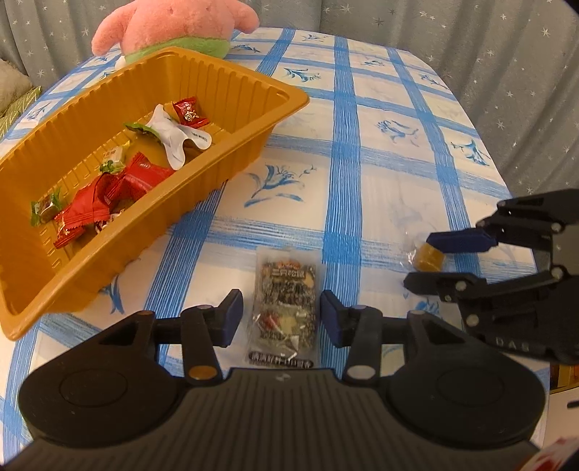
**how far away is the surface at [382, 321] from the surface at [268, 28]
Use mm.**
645

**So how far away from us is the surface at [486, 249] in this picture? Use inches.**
6.1

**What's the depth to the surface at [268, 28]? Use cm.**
49.5

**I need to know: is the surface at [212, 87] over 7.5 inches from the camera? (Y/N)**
Y

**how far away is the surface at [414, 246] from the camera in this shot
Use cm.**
20.1

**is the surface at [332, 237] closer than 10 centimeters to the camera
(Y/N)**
N

